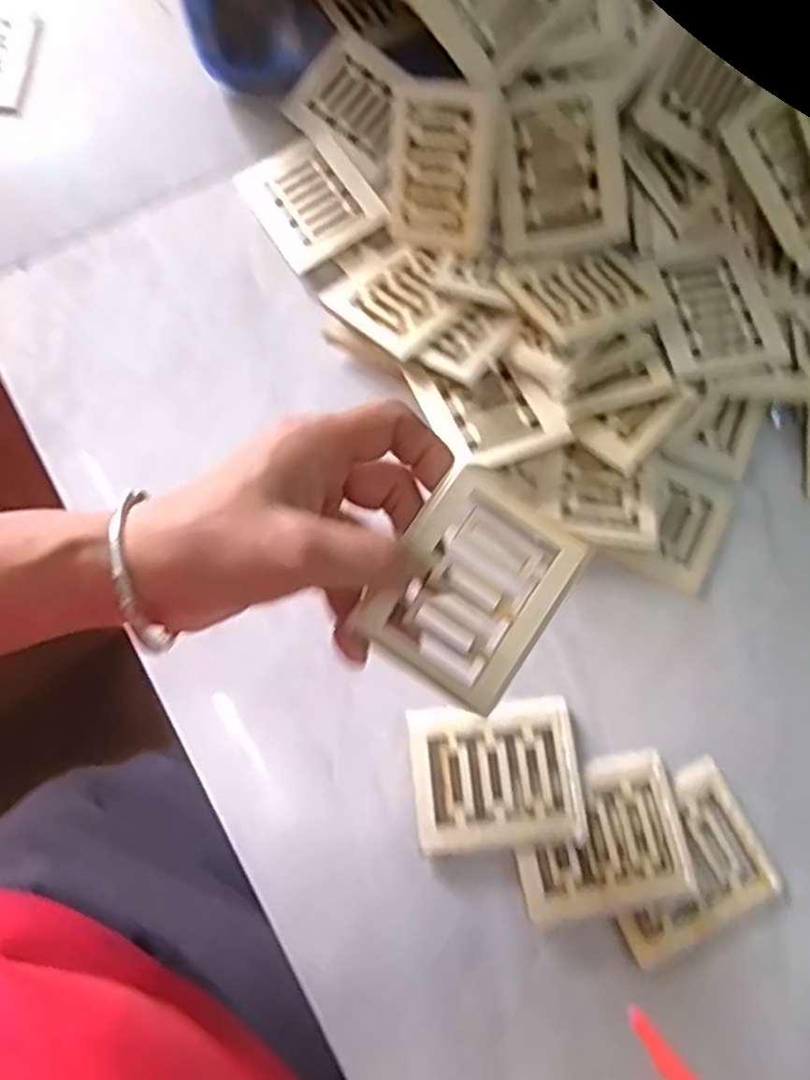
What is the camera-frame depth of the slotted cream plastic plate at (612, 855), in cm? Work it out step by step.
Edge pixels: (515, 858), (680, 820)
True span across the line of sight ≈ 8.1 cm
Span in the image = sqrt((680 - 515)^2 + (858 - 820)^2) = 169 px
Focal length ≈ 730 px
Depth = focal length * true span / span in the image = 730 * 8.1 / 169 = 35.0 cm
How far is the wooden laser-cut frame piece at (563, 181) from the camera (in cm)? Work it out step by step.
Edge pixels: (560, 85), (560, 255)
True span across the line of sight ≈ 9.4 cm
Span in the image = 255 - 85 = 170 px
Depth = focal length * true span / span in the image = 730 * 9.4 / 170 = 40.4 cm
